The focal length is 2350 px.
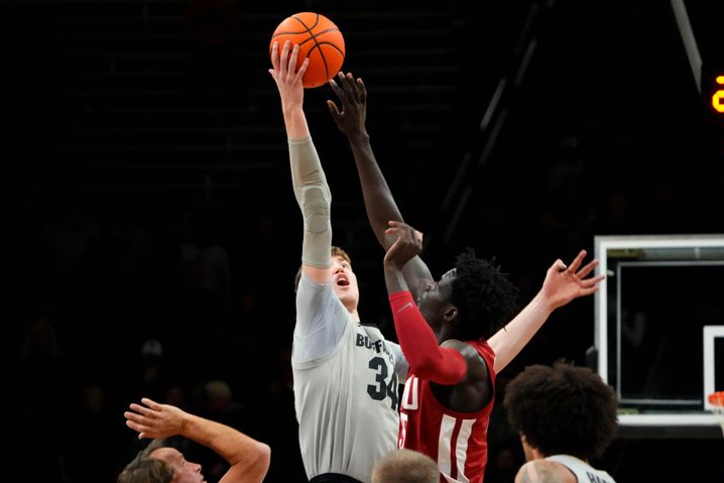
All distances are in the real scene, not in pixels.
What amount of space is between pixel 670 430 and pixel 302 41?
3.74m

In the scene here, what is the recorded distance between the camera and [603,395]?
7.35 metres

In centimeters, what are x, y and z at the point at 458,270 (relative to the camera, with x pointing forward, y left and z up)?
(934, -38, -12)

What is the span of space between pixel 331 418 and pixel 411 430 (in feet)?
1.05

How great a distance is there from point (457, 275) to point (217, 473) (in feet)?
24.6

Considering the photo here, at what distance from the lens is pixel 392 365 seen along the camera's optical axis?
951 cm

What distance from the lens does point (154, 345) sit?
1909 cm

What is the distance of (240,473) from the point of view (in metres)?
8.50

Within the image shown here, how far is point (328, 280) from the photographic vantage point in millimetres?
8972

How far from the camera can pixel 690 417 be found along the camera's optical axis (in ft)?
41.2

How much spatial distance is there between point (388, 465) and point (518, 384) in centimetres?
85

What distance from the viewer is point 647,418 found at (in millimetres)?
12507

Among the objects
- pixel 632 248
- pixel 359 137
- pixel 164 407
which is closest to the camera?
pixel 164 407

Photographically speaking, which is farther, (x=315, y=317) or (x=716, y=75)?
(x=716, y=75)

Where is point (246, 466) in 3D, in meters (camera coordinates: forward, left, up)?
(8.56, 0.42, -0.82)

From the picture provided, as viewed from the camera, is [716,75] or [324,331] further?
[716,75]

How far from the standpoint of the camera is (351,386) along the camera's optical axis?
358 inches

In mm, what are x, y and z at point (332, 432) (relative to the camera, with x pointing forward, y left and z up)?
(9065, 115, -736)

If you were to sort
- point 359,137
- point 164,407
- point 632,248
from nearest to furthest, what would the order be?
point 164,407 < point 359,137 < point 632,248

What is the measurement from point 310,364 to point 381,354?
455 mm

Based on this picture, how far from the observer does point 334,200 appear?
73.4ft

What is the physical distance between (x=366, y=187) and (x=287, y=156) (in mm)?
11039
